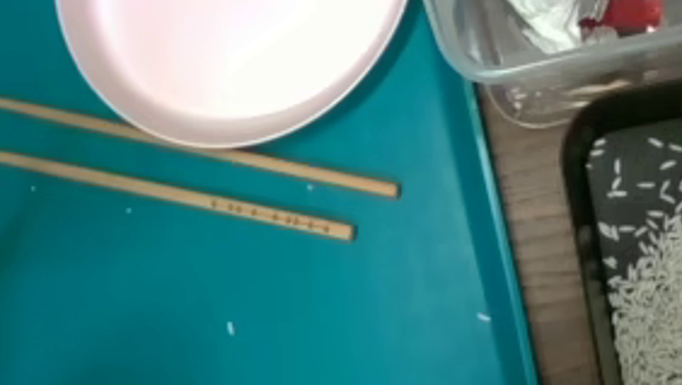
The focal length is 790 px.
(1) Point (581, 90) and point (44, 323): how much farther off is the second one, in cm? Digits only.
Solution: 8.7
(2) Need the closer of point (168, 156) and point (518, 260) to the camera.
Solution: point (518, 260)
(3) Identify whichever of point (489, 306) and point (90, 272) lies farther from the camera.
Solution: point (90, 272)
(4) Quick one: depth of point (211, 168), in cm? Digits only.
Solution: 39.7
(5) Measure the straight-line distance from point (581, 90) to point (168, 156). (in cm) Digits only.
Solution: 20.5
